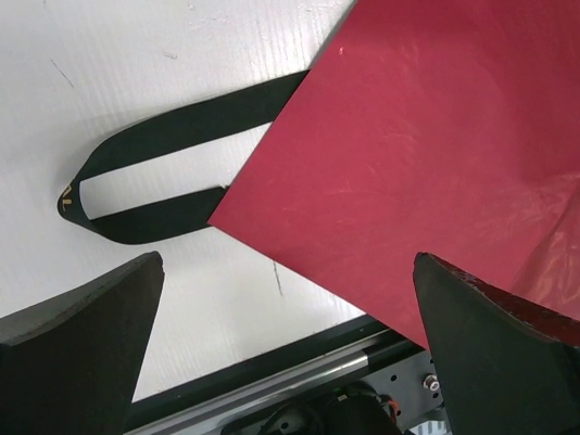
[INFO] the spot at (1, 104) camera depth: 22.0 cm
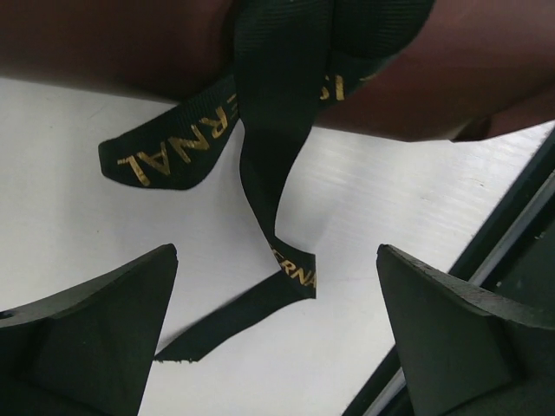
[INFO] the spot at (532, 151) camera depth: 17.0 cm
